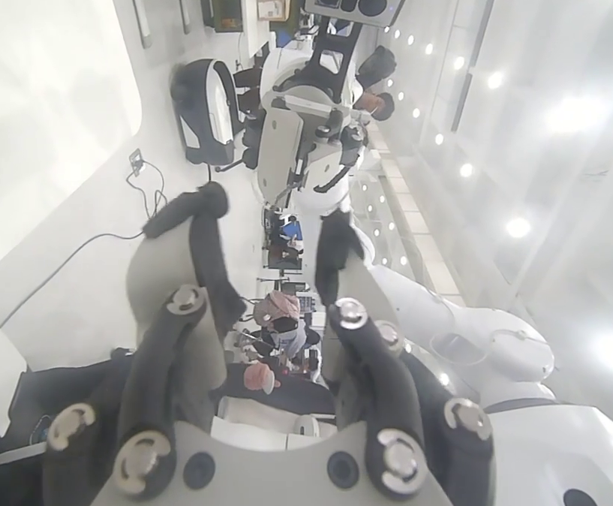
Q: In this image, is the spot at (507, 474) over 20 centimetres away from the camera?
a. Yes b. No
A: a
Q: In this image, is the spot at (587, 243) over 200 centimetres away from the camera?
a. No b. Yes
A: b
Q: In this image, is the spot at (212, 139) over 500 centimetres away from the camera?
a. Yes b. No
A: b
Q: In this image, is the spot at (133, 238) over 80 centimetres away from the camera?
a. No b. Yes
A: b
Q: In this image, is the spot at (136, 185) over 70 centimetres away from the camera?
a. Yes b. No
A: a
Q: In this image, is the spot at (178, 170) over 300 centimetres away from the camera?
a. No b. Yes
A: a
